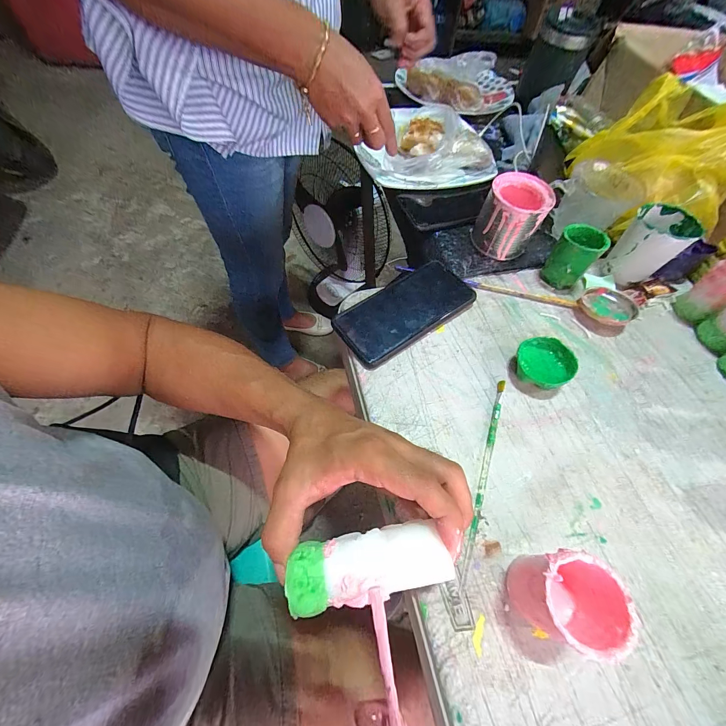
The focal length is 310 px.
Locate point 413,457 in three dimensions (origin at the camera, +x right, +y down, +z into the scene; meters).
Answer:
(0.035, 0.066, 0.219)

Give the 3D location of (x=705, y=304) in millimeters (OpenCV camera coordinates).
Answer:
(397, -67, 364)

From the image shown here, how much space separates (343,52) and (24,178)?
253.2 cm

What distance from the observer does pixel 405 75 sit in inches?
22.72

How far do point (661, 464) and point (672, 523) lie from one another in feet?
0.168

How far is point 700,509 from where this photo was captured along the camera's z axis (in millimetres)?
273

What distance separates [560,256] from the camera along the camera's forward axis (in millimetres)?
375

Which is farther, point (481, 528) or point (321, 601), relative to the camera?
point (481, 528)

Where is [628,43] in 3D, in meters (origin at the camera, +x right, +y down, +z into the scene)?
(0.430, -0.518, 0.510)

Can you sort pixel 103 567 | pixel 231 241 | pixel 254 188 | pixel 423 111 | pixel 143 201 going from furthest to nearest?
pixel 143 201
pixel 231 241
pixel 254 188
pixel 423 111
pixel 103 567

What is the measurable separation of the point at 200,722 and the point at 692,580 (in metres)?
0.491

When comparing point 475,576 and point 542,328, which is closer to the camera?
point 475,576

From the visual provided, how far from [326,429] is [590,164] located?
46.3cm

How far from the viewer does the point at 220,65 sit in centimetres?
42.6

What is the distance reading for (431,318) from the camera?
0.351 metres

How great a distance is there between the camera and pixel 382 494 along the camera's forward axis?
27.8cm

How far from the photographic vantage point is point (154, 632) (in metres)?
0.244

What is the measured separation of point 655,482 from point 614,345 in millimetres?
149

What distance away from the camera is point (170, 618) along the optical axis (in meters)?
0.262

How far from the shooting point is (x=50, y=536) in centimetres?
19.5

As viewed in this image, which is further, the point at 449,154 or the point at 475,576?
the point at 449,154

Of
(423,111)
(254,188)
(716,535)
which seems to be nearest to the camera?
(716,535)

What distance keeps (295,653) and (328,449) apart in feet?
1.122
